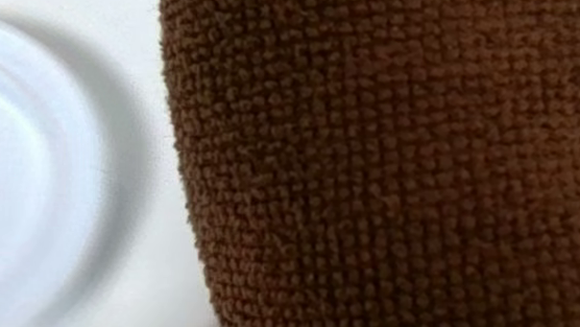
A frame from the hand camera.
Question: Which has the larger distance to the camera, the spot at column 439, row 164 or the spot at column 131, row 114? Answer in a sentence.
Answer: The spot at column 131, row 114 is the farther one.

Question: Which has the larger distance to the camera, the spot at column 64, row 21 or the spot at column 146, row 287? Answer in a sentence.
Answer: The spot at column 64, row 21 is the farther one.

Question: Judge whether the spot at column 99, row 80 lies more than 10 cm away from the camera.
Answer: yes

